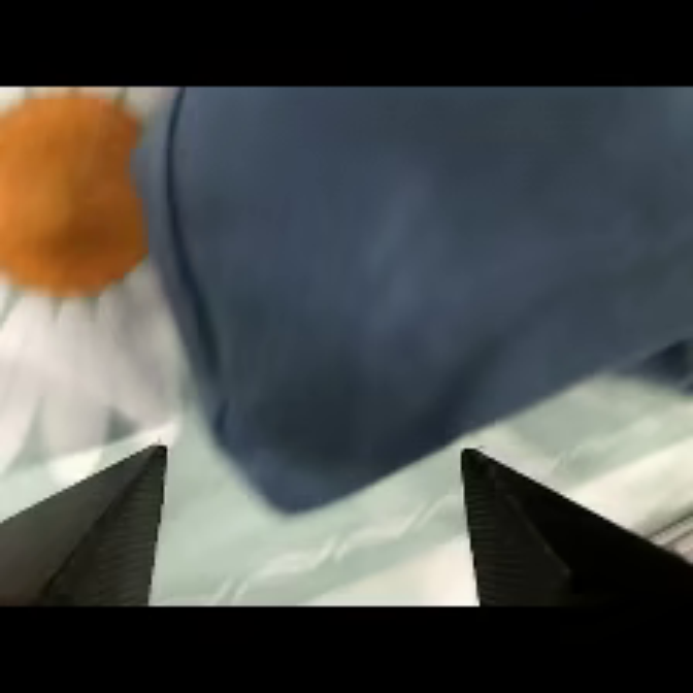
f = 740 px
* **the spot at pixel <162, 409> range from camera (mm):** 174
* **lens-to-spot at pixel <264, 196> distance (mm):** 164
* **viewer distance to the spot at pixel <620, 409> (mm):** 295
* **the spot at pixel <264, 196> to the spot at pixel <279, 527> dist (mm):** 98
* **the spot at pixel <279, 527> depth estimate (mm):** 214
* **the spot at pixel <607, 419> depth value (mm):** 294
